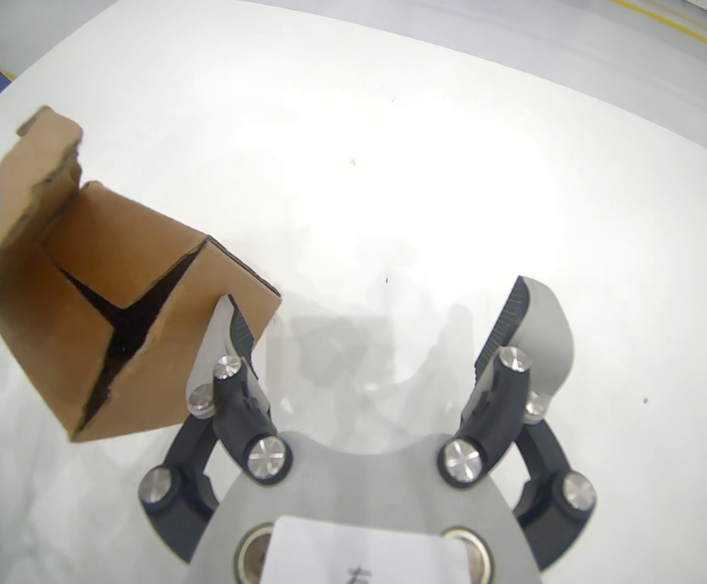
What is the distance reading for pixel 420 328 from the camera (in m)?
0.163

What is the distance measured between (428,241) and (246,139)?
18.1cm

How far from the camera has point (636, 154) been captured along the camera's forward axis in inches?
8.11

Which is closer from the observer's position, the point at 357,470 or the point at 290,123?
the point at 357,470

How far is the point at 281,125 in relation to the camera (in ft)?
0.760

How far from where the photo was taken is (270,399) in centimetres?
15.0

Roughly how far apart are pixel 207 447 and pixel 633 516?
208 millimetres

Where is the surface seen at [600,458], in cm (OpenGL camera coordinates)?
(13.0, -9.5, -13.4)

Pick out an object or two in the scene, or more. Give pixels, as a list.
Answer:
- carton (111, 299)

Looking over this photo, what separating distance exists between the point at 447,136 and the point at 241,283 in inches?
8.04

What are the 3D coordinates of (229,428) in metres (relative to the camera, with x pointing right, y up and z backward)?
(-0.033, -0.038, -0.066)

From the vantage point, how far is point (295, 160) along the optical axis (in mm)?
217

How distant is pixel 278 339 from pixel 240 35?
35.7 cm

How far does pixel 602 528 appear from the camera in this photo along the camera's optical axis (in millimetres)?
121

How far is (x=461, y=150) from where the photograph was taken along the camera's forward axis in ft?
0.704

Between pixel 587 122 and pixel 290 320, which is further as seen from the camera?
pixel 587 122

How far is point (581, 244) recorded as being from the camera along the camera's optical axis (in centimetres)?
18.1

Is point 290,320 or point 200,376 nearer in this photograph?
point 200,376
